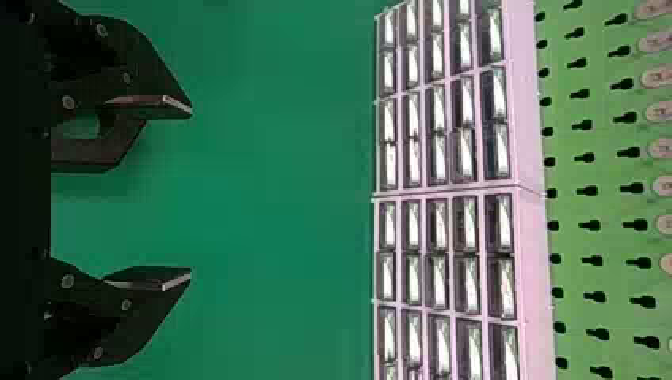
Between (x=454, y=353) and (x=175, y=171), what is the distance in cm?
40.7

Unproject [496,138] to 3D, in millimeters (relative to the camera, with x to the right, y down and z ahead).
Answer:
(202, -70, 434)

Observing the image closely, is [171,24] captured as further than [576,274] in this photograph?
No

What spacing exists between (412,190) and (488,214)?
118 mm

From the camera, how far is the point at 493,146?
44.5 centimetres

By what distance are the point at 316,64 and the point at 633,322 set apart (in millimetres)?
556

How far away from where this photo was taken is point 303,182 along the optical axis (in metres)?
0.472

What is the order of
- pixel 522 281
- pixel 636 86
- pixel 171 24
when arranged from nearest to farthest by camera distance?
1. pixel 171 24
2. pixel 522 281
3. pixel 636 86

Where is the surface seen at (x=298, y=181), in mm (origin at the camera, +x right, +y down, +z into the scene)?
(-53, -16, 466)

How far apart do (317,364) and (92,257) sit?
11.99 inches

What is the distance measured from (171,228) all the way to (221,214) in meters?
0.055

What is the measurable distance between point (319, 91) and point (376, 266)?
0.926 ft

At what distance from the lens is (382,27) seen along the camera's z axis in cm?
58.8

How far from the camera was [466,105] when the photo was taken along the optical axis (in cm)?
46.6

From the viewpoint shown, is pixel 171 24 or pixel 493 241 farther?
pixel 493 241

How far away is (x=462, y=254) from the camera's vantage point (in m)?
0.454

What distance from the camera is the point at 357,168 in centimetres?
54.8

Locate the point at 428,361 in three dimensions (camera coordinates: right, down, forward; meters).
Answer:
(0.125, 0.232, 0.468)

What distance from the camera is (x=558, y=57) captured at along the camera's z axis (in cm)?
53.9

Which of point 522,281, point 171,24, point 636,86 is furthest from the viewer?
point 636,86

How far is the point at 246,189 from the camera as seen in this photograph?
1.351ft

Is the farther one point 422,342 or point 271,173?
point 422,342

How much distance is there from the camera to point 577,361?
47.9 cm
